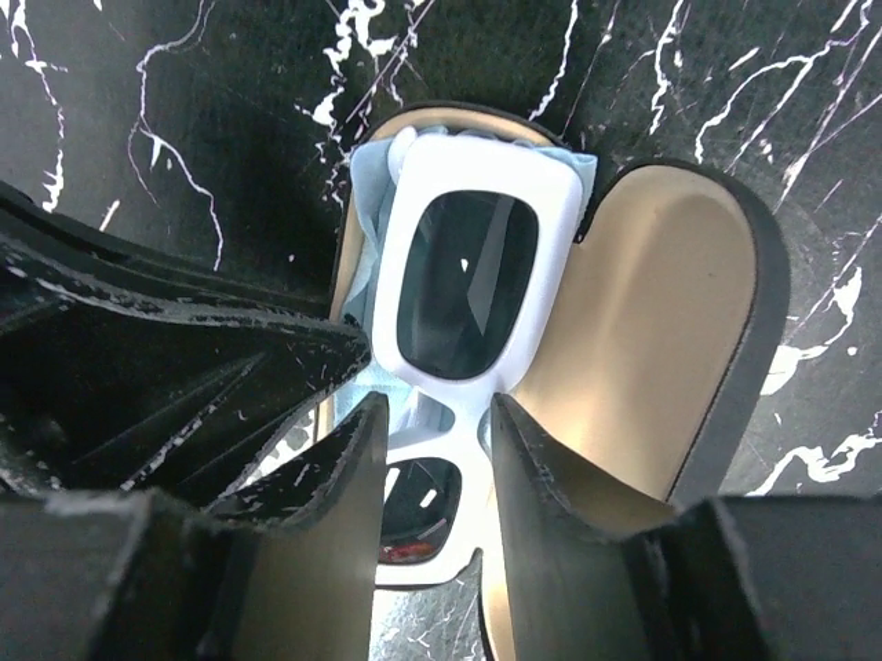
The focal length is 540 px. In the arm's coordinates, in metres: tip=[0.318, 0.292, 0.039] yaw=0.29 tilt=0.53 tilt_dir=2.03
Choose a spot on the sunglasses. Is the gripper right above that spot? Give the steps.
Sunglasses: at (470, 276)
Where the gripper would land: (440, 406)
Gap right in the image ≈ 0.008 m
Gap up in the image ≈ 0.035 m
Image right, in the arm's axes = (cos(yaw), sin(yaw)) = (cos(0.29), sin(0.29)) = (0.958, 0.286)
Image up, in the arm's axes = (-sin(yaw), cos(yaw)) = (-0.286, 0.958)
Move = gap right · image right + gap up · image up = 0.008 · (0.958, 0.286) + 0.035 · (-0.286, 0.958) = (-0.002, 0.036) m
New position = tip + move = (0.318, 0.292) + (-0.002, 0.036) = (0.316, 0.328) m
Distance to move = √((-0.002)² + 0.036²) = 0.036 m
Lined up (within 0.02 m)? 0.036 ≥ 0.02, so no
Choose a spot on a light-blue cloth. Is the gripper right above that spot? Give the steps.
Light-blue cloth: at (365, 174)
Where the gripper would land: (440, 406)
Gap right in the image ≈ -0.016 m
Gap up in the image ≈ 0.061 m
Image right, in the arm's axes = (cos(yaw), sin(yaw)) = (cos(0.29), sin(0.29)) = (0.958, 0.286)
Image up, in the arm's axes = (-sin(yaw), cos(yaw)) = (-0.286, 0.958)
Move = gap right · image right + gap up · image up = -0.016 · (0.958, 0.286) + 0.061 · (-0.286, 0.958) = (-0.033, 0.054) m
New position = tip + move = (0.318, 0.292) + (-0.033, 0.054) = (0.285, 0.346) m
Distance to move = √((-0.033)² + 0.054²) = 0.063 m
Lined up (within 0.02 m)? 0.063 ≥ 0.02, so no
